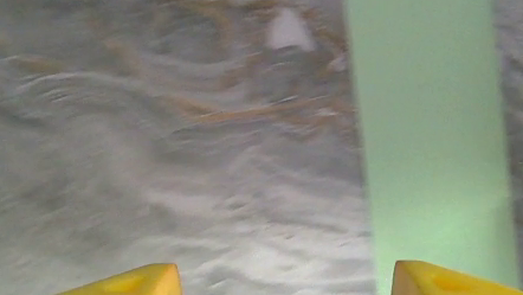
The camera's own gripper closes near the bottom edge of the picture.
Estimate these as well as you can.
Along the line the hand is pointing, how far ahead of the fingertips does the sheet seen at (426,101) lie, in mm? 142
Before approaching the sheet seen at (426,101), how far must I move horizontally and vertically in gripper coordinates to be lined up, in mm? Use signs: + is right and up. +71, -22
